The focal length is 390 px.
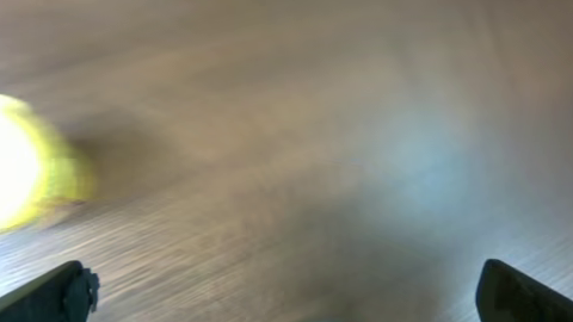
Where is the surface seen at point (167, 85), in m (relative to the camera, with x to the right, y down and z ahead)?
(-0.085, -0.055, 0.276)

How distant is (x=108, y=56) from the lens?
0.881 feet

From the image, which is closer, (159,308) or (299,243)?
(159,308)

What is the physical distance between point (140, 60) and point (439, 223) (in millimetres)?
261

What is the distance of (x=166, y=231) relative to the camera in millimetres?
262

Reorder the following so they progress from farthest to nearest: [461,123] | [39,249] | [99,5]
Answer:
[461,123] → [99,5] → [39,249]

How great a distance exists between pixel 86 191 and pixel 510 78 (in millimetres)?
364

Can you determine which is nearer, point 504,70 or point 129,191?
point 129,191

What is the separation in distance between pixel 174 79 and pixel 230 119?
50 millimetres

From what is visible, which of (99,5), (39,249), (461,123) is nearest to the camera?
(39,249)

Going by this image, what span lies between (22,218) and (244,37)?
0.628 ft

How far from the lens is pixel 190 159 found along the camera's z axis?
0.27 meters

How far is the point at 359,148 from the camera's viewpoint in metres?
0.30

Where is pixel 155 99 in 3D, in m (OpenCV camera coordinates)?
(-0.093, -0.044, 0.272)

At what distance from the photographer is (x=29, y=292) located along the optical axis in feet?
0.25

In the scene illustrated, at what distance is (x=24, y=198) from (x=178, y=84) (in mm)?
137

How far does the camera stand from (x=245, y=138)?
0.28 metres

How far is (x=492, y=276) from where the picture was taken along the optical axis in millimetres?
90

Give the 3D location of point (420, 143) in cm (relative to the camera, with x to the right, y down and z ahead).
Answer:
(11.0, -1.4, 31.8)

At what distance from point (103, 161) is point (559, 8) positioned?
443mm

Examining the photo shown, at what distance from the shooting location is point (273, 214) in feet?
0.92

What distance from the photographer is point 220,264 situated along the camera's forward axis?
26.7 cm

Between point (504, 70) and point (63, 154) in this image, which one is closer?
point (63, 154)
